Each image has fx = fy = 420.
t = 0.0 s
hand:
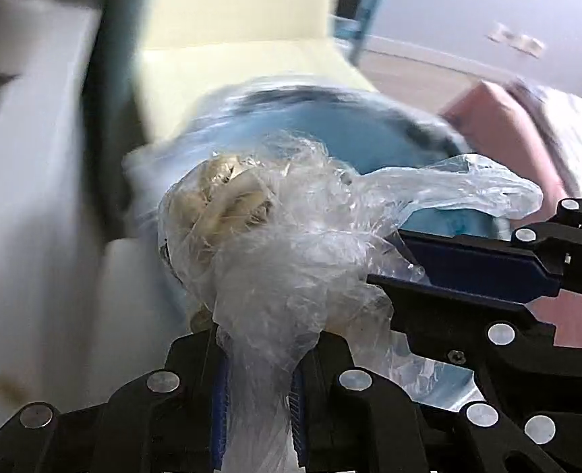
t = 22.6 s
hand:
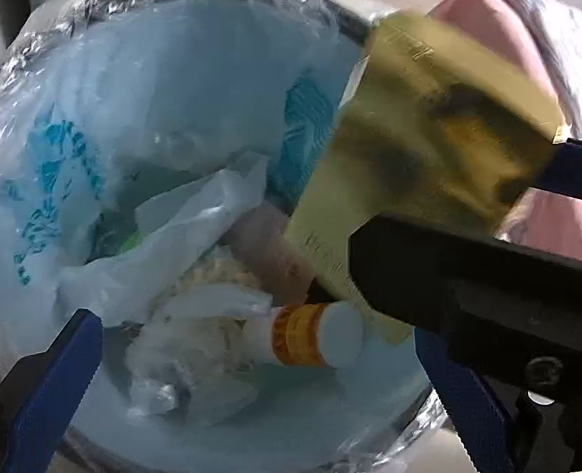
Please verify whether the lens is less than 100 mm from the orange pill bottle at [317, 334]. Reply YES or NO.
NO.
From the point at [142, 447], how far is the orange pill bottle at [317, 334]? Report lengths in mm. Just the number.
121
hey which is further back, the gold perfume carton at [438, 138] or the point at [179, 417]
point at [179, 417]
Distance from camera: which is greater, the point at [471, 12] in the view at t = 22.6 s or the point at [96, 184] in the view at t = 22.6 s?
point at [471, 12] in the view at t = 22.6 s
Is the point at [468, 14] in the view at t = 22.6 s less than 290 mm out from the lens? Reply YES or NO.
NO.
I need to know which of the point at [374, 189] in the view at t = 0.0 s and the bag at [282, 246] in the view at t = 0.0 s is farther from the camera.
point at [374, 189] in the view at t = 0.0 s
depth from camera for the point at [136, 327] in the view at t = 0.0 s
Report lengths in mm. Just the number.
482
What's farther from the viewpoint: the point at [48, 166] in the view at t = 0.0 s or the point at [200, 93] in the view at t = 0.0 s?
point at [200, 93] in the view at t = 0.0 s
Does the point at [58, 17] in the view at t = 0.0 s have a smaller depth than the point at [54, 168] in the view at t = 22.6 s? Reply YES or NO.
NO.
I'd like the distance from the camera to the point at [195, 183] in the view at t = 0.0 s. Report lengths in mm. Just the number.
121
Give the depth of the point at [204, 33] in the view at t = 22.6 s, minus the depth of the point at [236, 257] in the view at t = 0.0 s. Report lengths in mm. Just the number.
105
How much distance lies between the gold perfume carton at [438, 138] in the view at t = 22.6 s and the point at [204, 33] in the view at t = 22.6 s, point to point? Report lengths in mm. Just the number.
164
